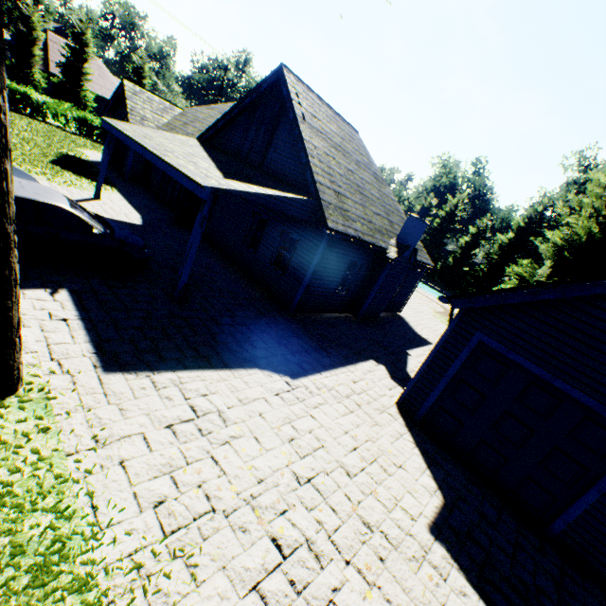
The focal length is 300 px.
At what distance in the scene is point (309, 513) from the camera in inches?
183

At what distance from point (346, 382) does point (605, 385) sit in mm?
5487

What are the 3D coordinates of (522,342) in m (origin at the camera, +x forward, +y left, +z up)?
(6.88, -4.97, -0.89)

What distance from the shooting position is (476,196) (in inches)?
2464

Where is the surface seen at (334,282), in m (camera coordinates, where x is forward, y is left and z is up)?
(12.29, -1.29, 0.83)

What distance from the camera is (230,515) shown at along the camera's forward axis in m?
4.13

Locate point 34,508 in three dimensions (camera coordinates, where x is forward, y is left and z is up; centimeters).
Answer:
(328, 290, -223)

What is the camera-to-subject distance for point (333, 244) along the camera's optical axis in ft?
34.0

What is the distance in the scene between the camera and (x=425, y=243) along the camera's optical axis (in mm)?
50688

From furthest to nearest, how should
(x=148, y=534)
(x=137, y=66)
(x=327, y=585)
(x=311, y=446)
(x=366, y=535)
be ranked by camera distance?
(x=137, y=66) > (x=311, y=446) > (x=366, y=535) > (x=327, y=585) > (x=148, y=534)

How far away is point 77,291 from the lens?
277 inches

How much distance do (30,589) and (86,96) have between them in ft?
166

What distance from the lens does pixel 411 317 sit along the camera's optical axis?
19500mm

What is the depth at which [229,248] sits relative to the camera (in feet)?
45.8

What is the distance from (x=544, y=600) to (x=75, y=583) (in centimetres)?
701

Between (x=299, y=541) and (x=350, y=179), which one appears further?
(x=350, y=179)

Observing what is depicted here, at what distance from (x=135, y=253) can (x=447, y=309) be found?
28308mm

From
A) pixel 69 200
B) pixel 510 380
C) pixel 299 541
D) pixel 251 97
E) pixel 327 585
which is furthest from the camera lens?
pixel 251 97

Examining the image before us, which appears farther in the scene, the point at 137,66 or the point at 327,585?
the point at 137,66

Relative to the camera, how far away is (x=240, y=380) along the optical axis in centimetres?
673

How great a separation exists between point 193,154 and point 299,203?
4.46m

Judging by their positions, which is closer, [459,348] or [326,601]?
[326,601]

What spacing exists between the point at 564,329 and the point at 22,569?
9165 mm
